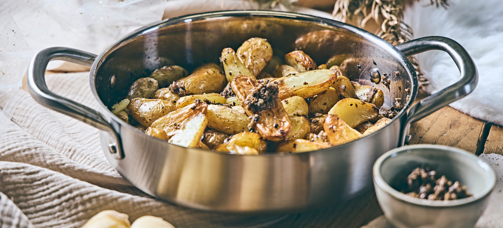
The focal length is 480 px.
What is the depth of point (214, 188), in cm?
31.5
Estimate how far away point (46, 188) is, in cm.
36.0
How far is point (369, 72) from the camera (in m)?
0.462
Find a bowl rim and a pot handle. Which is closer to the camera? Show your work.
Bowl rim: at (427, 202), depth ≈ 27.2 cm
Pot handle: at (63, 102), depth ≈ 32.5 cm
Comparison: 27.2 < 32.5
Closer to the camera: bowl rim
